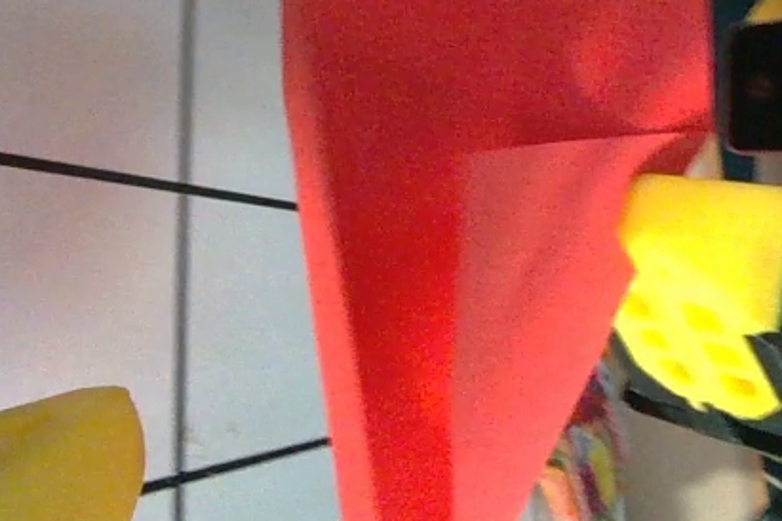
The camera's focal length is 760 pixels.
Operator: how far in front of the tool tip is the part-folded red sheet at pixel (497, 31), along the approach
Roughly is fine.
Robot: I'd say 8 centimeters.
